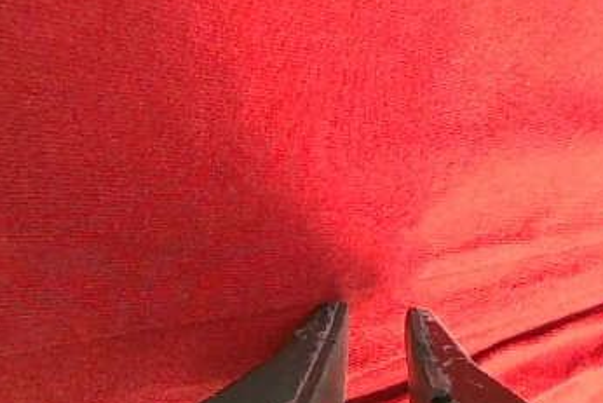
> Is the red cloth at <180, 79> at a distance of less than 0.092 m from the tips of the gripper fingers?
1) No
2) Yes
2)
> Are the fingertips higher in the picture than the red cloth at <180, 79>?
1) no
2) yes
1)
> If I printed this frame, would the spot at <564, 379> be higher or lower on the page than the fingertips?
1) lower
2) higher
1)
